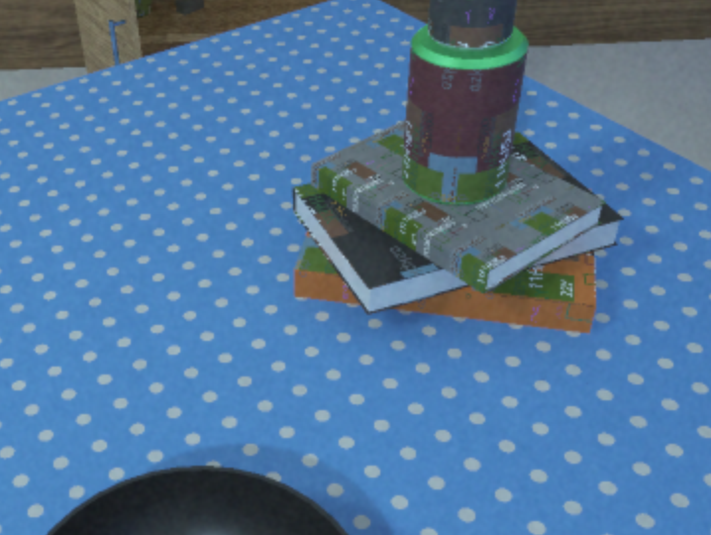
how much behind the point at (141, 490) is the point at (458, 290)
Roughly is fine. Something like 7 inches.
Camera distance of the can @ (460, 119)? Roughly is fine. The depth is 24 inches.
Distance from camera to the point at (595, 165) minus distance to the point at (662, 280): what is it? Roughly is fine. It's 5 inches farther away.
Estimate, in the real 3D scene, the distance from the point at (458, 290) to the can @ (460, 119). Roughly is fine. That's roughly 5 inches.
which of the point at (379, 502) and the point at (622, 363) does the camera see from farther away The point at (622, 363) is further.
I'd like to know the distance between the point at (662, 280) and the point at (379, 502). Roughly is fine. About 12 inches.
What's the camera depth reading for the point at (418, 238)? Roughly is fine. About 26 inches.
